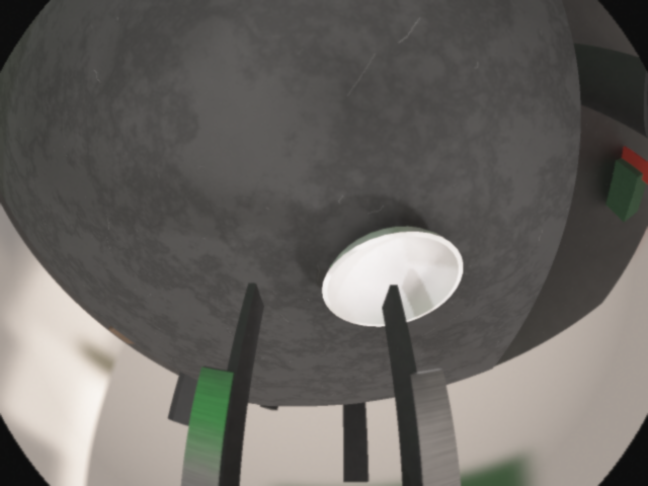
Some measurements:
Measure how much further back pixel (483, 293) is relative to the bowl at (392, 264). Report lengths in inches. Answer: About 1.3 inches.
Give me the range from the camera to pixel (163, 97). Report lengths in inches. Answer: About 3.3 inches.
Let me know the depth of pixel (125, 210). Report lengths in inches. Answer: About 5.2 inches.
